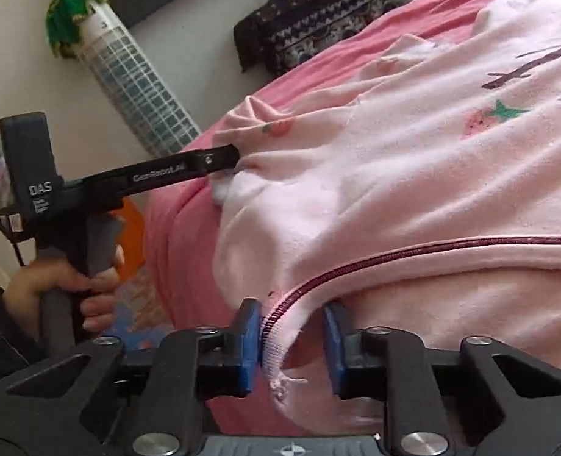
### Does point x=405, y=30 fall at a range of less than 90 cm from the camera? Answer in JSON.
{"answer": true}

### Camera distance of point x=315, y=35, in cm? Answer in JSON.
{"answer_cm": 145.9}

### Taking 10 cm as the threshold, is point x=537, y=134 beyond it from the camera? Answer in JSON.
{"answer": true}

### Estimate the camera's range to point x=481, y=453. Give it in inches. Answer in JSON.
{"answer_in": 2.1}

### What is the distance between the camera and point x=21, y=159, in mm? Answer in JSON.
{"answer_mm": 252}

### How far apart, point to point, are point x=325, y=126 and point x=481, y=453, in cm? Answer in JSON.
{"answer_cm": 24.8}

